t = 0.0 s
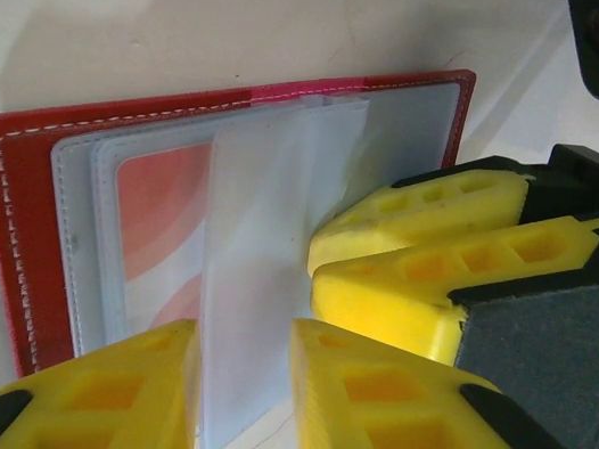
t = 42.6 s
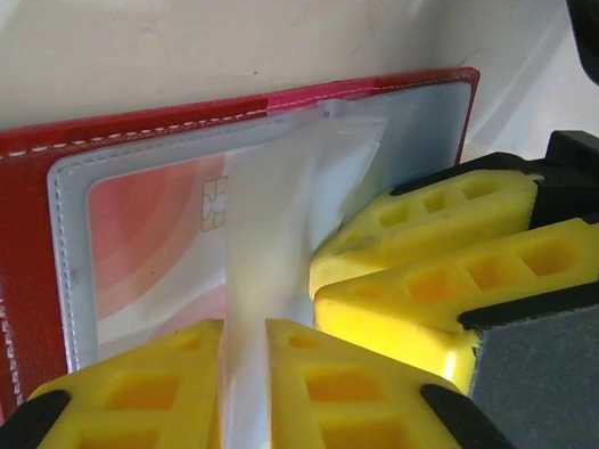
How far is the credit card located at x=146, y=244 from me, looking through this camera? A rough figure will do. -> Measured from the camera, the credit card located at x=146, y=244 is 84mm away.
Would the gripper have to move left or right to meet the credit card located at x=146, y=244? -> To reach the credit card located at x=146, y=244, the hand has to go left.
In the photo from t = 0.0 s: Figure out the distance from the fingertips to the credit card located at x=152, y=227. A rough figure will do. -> The gap between the jaw tips and the credit card located at x=152, y=227 is about 31mm.
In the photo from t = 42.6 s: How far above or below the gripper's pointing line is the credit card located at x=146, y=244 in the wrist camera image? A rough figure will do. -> In the wrist camera image, the vertical offset of the credit card located at x=146, y=244 from the gripper's pointing line is 24mm up.
